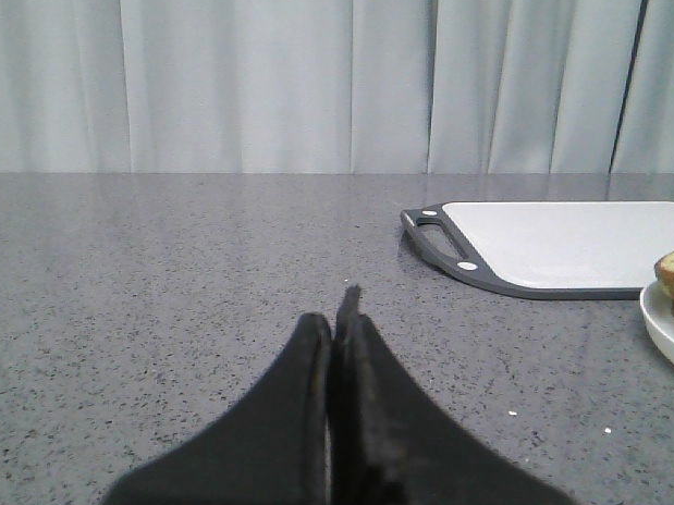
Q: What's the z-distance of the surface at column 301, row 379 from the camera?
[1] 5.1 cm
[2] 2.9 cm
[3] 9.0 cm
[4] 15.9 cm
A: 3
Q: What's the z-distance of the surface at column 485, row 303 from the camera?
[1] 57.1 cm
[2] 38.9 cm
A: 2
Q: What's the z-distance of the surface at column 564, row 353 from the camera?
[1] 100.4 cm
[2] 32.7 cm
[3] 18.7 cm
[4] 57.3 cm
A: 2
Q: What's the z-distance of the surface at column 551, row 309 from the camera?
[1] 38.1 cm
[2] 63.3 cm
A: 1
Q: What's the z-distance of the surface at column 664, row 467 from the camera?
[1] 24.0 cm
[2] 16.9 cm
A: 1
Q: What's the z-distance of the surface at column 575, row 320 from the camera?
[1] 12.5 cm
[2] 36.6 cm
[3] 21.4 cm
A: 2
